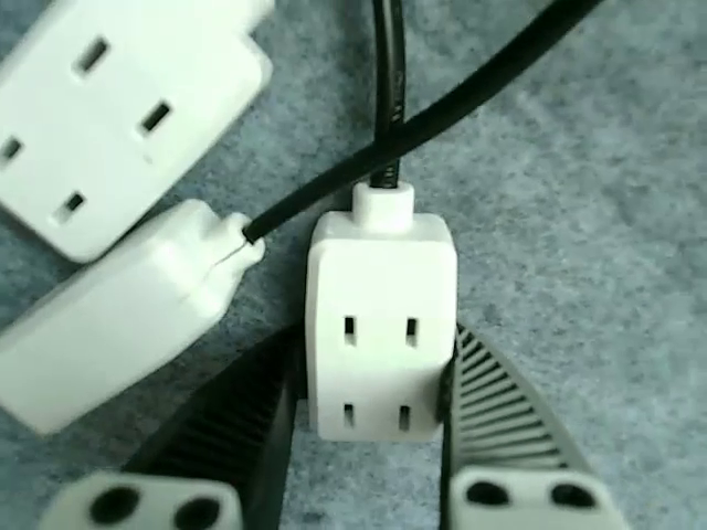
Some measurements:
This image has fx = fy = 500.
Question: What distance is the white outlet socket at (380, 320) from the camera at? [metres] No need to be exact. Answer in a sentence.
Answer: In this image, the depth of the white outlet socket at (380, 320) is roughly 0.09m.

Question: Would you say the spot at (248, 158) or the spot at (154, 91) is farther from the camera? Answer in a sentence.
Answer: Between the spot at (248, 158) and the spot at (154, 91), the greater distance from the camera belongs to the spot at (248, 158).

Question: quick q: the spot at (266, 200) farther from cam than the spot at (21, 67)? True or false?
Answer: True.

